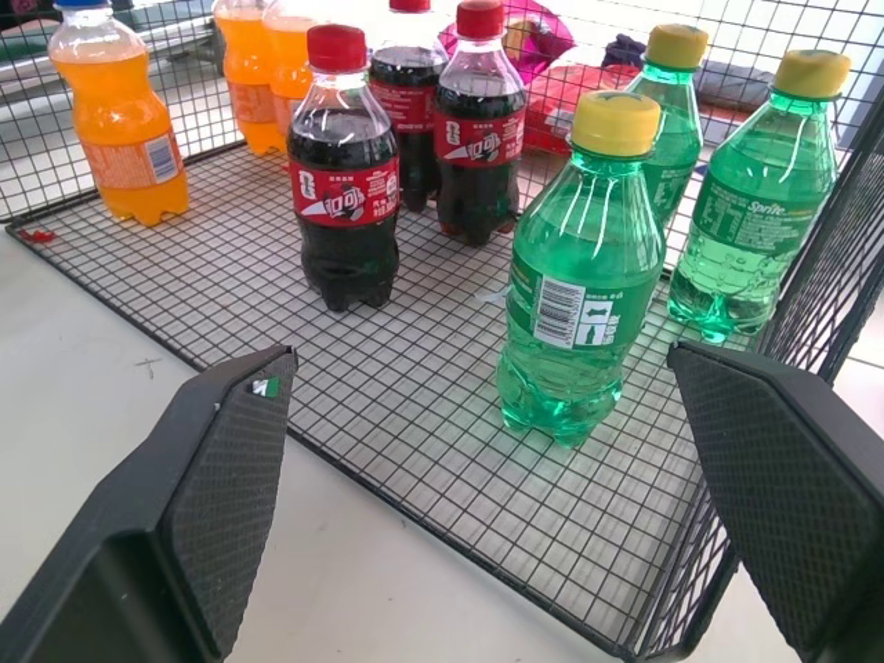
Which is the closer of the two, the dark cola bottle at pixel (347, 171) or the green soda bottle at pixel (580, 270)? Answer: green soda bottle
